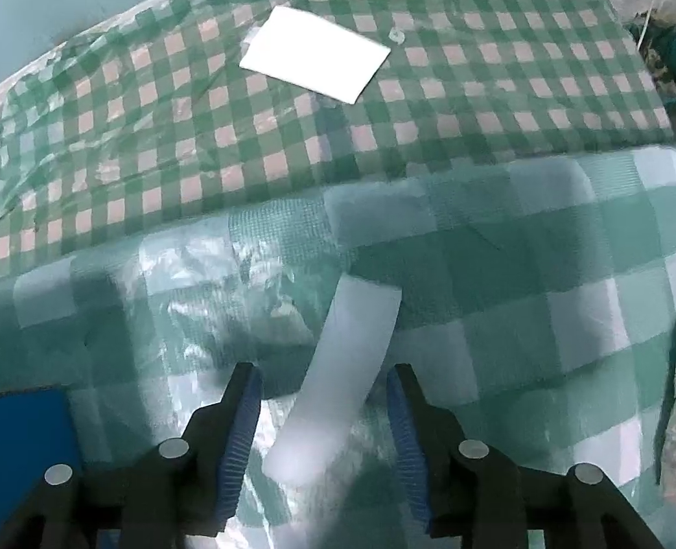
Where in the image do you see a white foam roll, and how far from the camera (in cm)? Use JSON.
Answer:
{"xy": [343, 378], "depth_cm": 11.7}

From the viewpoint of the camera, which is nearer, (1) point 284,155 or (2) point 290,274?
(2) point 290,274

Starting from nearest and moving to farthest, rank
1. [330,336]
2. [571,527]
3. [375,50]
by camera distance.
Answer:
[571,527], [330,336], [375,50]

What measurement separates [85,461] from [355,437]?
11.0cm

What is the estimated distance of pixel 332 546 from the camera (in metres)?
0.119

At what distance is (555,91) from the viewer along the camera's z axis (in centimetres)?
49.6

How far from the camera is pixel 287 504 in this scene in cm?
12.1

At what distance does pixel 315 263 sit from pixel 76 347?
10.0cm

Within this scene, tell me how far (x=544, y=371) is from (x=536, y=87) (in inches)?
21.15

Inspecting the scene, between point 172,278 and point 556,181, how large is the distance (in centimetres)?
14.7

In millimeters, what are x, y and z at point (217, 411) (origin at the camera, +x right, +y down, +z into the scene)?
(-30, 34, 92)

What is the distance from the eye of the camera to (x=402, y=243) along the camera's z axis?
13.2cm

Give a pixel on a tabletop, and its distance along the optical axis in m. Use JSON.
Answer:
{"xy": [518, 288], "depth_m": 0.129}

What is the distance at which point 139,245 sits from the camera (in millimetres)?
134

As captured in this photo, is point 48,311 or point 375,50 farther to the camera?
point 375,50

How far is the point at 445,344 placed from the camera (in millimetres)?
127

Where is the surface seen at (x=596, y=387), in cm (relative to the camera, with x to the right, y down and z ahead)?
(9.9, 4.3, 12.4)

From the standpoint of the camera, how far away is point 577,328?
12.7cm

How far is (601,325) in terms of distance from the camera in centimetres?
12.7
